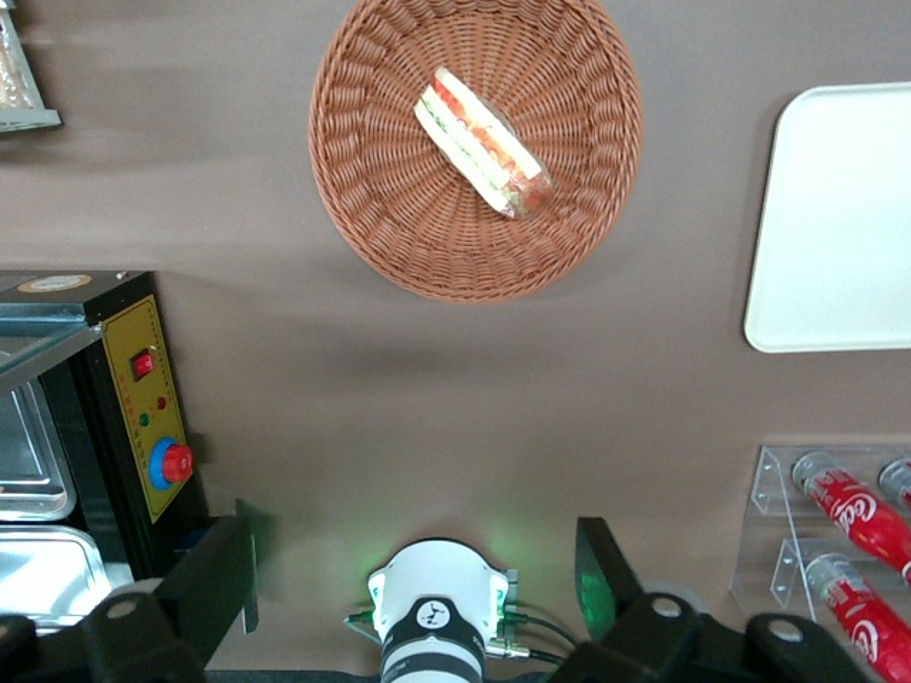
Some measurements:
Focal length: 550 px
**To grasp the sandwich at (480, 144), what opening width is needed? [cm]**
My estimate is 5.2cm.

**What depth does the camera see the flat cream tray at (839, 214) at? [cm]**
It's 55.3cm away.

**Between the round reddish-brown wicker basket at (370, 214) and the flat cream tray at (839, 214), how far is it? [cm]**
About 47.0cm apart.

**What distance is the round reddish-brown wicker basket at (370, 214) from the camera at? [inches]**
I'd say 21.3in.

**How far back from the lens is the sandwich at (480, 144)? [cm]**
About 44.8cm.

